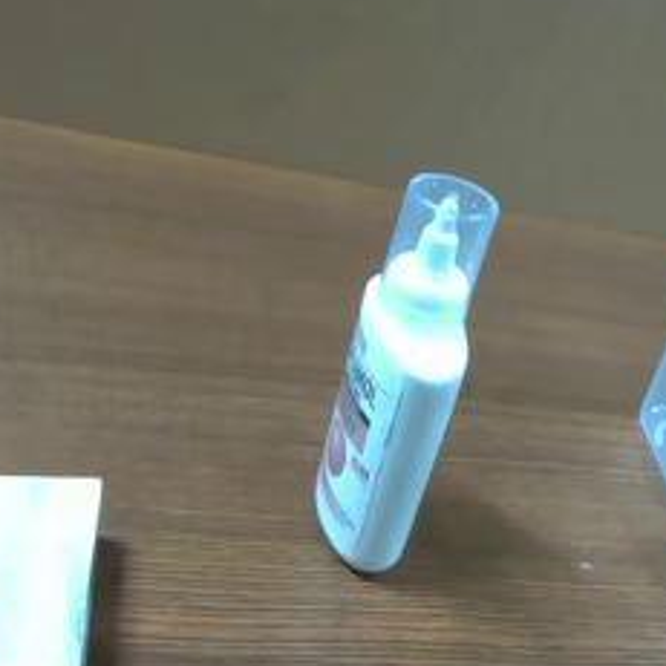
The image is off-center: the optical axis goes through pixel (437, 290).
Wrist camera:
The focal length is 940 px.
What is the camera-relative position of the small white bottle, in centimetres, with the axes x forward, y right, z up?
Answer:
(28.8, -0.8, -1.8)
